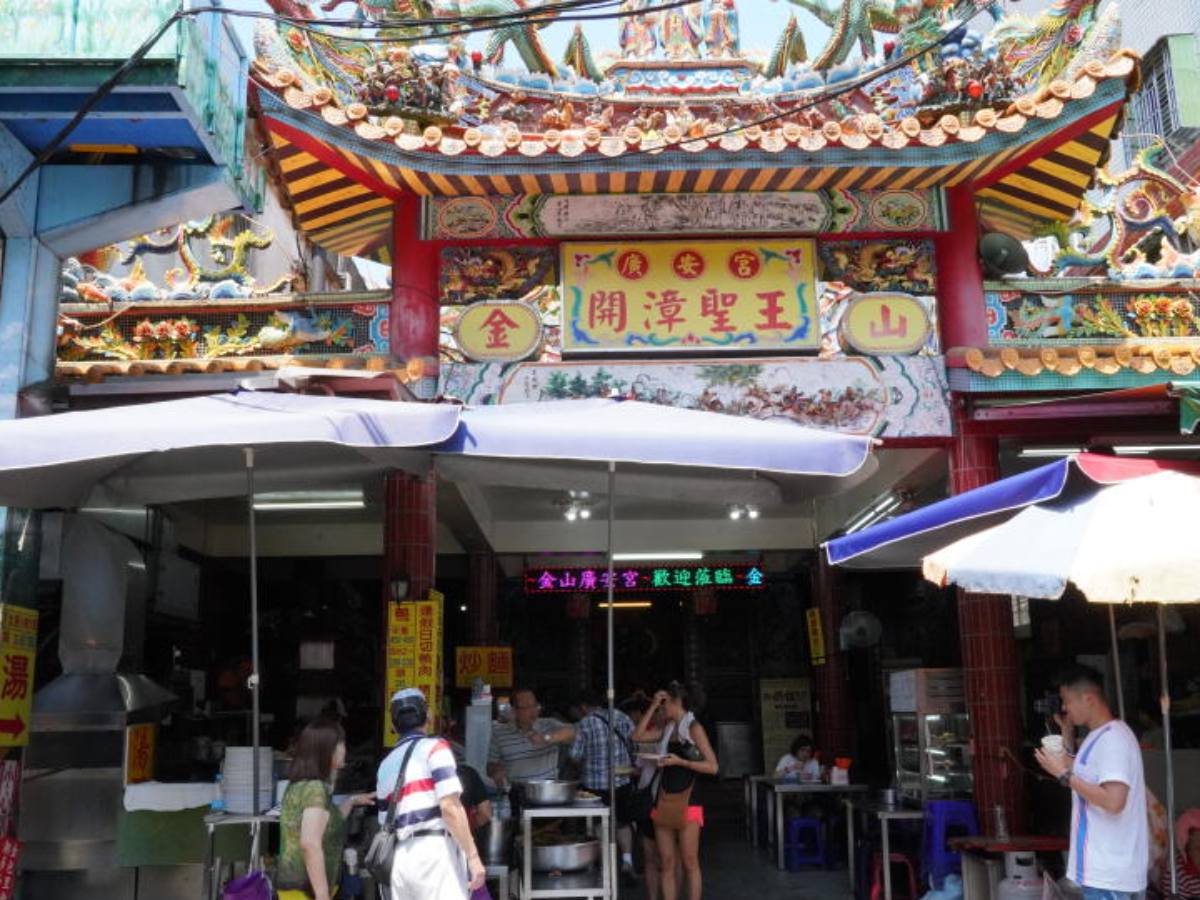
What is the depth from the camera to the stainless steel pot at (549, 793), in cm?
605.5
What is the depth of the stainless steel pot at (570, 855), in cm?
602.0
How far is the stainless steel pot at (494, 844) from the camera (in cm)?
619.9
